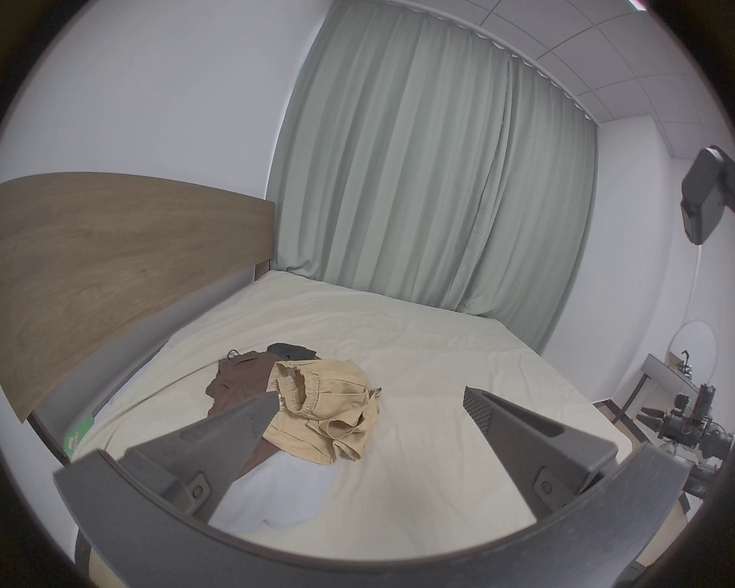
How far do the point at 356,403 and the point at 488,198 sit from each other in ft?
5.064

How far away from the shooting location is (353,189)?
123.1 cm

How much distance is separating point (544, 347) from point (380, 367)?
216.3cm

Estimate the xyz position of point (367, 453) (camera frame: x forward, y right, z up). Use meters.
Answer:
(0.373, 0.000, -0.355)

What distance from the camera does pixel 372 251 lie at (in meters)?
1.393

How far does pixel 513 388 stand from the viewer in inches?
26.91

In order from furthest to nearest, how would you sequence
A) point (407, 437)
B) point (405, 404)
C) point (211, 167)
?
1. point (211, 167)
2. point (405, 404)
3. point (407, 437)

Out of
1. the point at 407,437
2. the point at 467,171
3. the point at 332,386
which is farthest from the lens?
the point at 467,171

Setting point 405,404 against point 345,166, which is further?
point 345,166

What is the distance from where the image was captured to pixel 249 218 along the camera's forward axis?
3.025 ft

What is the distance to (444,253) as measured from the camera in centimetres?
141.6

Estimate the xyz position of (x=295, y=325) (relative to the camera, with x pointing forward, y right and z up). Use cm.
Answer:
(78.0, -29.4, -12.3)

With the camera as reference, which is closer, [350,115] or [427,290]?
[350,115]

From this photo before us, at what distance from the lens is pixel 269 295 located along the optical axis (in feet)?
3.145

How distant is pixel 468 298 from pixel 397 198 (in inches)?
38.74

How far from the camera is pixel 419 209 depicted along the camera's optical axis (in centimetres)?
129.5

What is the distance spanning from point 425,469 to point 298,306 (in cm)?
83.4

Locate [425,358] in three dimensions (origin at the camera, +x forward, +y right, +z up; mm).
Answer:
(798, 243, -266)

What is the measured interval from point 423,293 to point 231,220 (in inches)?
54.07

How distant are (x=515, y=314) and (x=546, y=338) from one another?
59.6 cm

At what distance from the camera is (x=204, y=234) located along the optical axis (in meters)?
0.603

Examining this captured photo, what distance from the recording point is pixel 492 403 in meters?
0.070

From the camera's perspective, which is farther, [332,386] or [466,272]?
[466,272]
